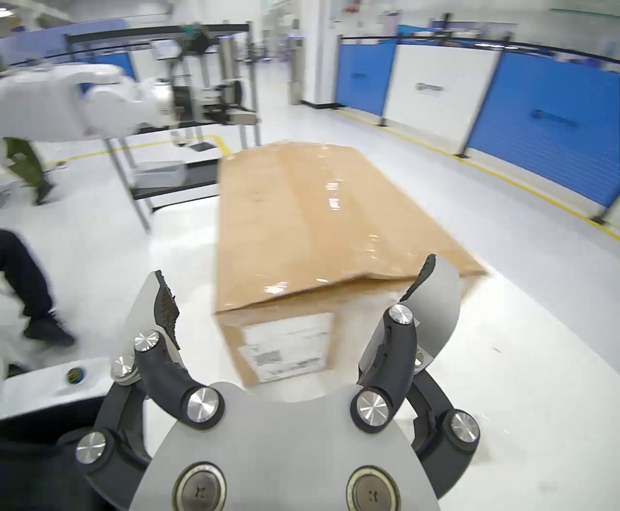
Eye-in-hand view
Operator: distance camera pixel <328, 108>
Reply in plain English.
Robot: About 4.34 m.
Operator: Tell me the distance from the camera to pixel <425, 105>. Reply in plain English.
Robot: 2.86 m.
Operator: Camera-to-pixel <276, 392> range? Reply in plain English.
Robot: Maybe 0.27 m.
Operator: Estimate the distance between the camera and pixel <102, 376>. Reply in plain English.
Robot: 0.57 m from the camera.
Operator: Camera distance of pixel <488, 210>? Reply in plain English.
Robot: That's 1.81 m.
Operator: From the camera, how far is pixel <490, 67>? Reply in plain English.
Robot: 2.08 m, roughly.
